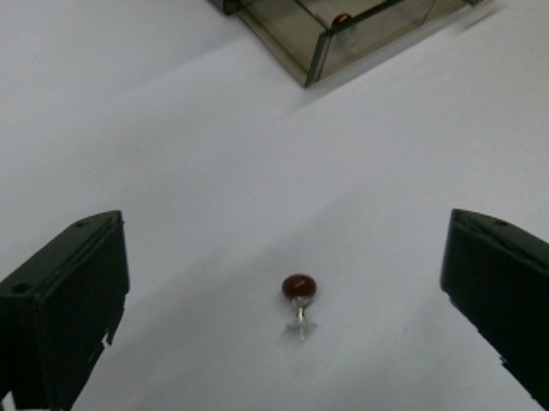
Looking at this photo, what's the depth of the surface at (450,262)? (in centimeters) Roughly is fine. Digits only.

9

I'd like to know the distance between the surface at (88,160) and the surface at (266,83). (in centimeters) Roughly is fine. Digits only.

9

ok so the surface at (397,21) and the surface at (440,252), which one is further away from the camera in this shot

surface at (397,21)

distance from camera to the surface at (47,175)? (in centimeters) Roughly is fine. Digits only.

14

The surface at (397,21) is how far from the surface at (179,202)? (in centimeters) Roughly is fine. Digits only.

13

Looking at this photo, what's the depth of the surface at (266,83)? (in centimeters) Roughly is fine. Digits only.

17

